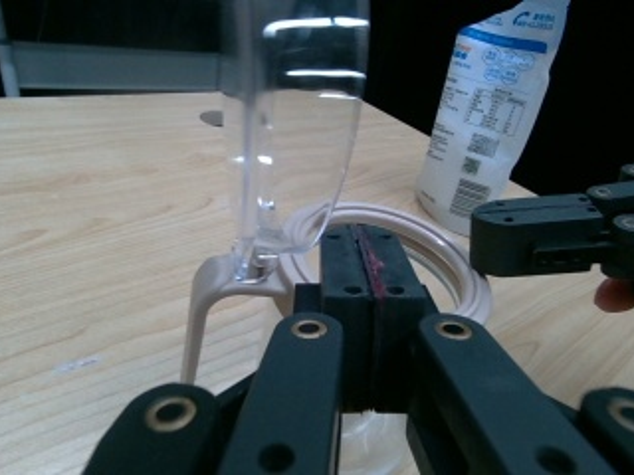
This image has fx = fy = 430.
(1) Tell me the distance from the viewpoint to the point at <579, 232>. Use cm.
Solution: Roughly 14 cm from the viewpoint.
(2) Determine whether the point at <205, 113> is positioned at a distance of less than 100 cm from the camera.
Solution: Yes.
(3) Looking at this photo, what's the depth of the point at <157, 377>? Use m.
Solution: Looks like 0.20 m.
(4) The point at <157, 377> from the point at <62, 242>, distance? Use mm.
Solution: That's roughly 121 mm.
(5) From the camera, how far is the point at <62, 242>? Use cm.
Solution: I'd estimate 27 cm.
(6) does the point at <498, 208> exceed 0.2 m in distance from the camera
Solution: No.
